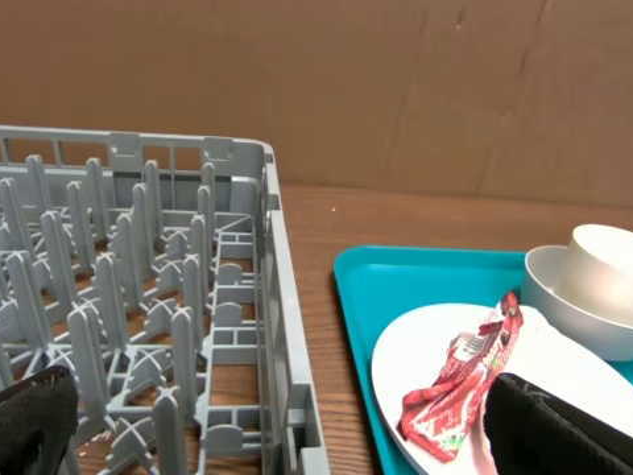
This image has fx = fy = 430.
As viewed by the camera, the white bowl seen at [620, 342] sits, relative to the gripper fingers, on the right.
In the image, the sideways direction away from the pale round cup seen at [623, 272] for the gripper is left.
